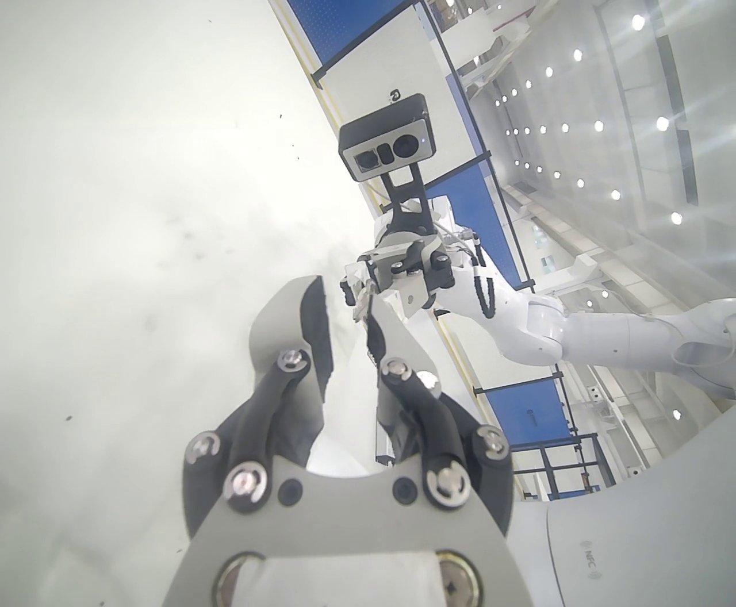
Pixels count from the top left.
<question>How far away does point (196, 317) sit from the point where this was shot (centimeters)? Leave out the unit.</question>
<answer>19.2</answer>
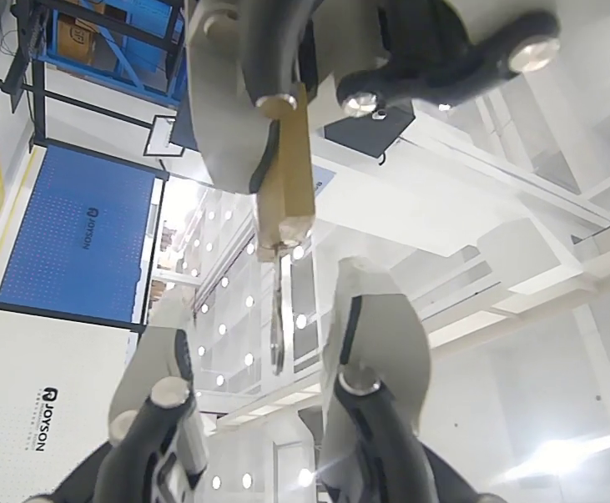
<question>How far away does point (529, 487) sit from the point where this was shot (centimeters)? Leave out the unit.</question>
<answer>412.3</answer>
